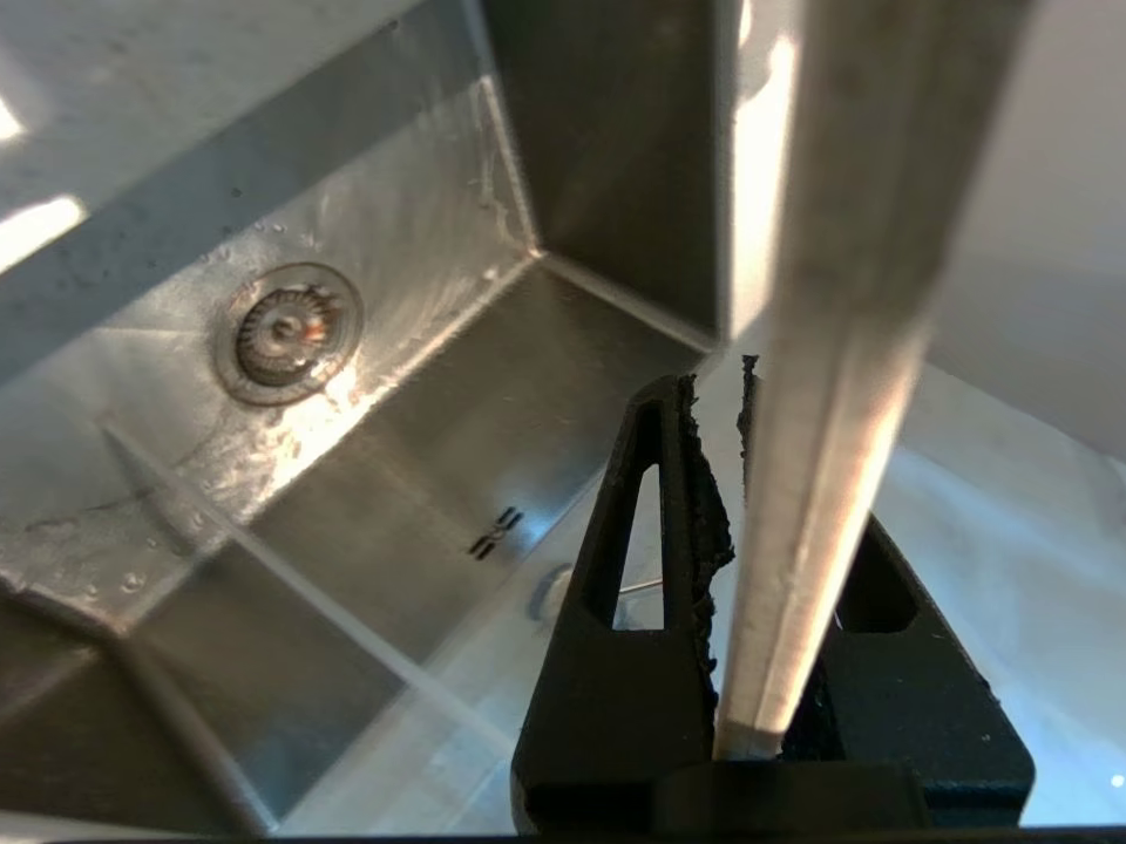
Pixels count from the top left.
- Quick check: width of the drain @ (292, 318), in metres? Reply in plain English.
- The physical width of the drain @ (292, 318) comes out to 0.113 m.
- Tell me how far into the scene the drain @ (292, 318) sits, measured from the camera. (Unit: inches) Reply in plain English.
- The drain @ (292, 318) is at a depth of 21.6 in.
